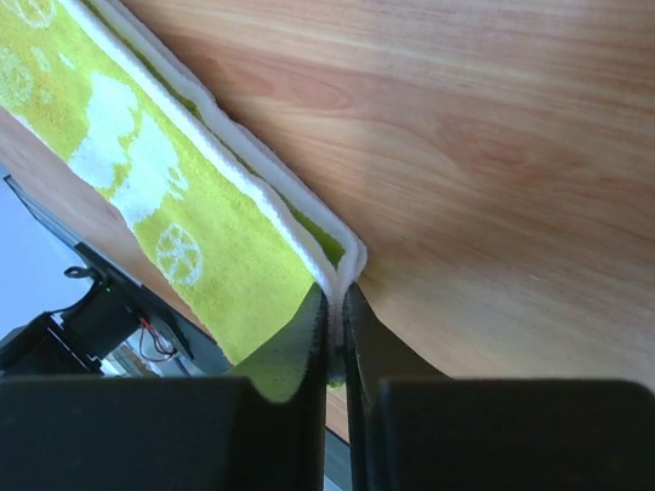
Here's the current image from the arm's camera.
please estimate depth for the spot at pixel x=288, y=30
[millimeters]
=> 106
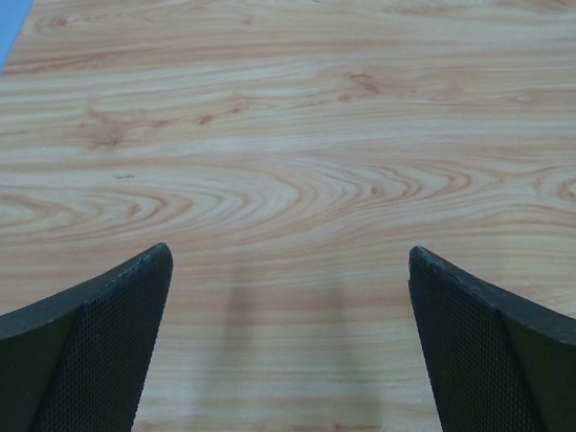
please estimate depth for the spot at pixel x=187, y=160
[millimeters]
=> 266
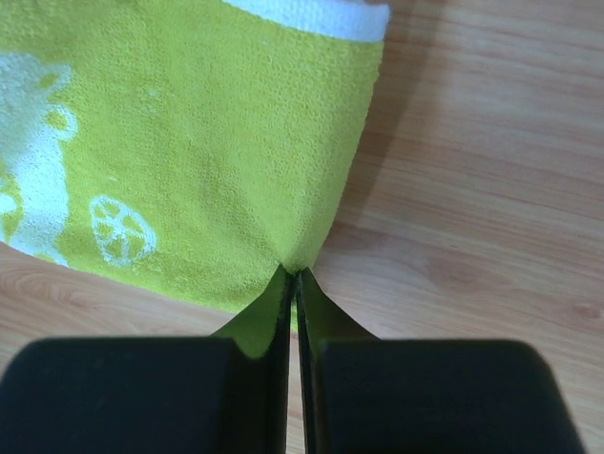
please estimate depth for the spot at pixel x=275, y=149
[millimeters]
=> 115
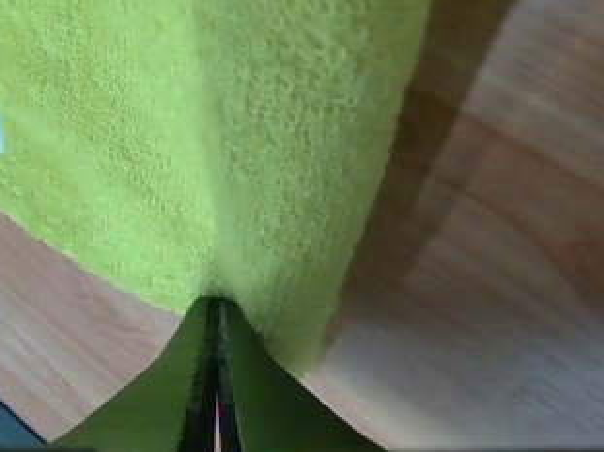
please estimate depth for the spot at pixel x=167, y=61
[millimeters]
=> 106
